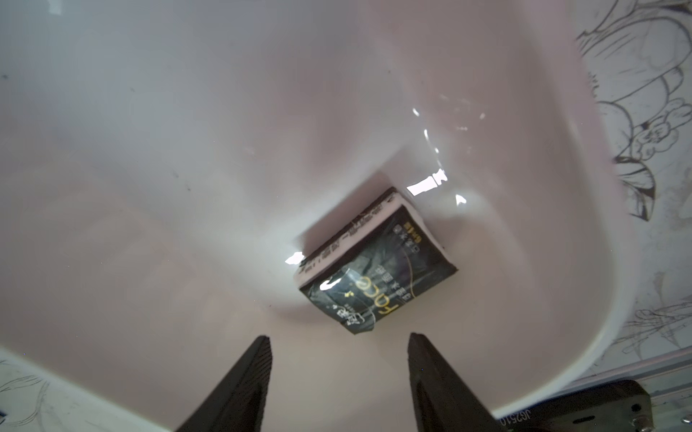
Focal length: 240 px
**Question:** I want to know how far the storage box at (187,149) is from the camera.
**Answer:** 11.2 cm

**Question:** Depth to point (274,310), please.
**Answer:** 15.7 cm

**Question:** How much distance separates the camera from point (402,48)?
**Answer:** 9.6 cm

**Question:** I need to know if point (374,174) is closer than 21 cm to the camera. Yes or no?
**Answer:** yes

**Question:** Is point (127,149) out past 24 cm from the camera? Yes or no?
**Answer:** no

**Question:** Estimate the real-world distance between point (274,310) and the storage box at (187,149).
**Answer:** 10.1 cm

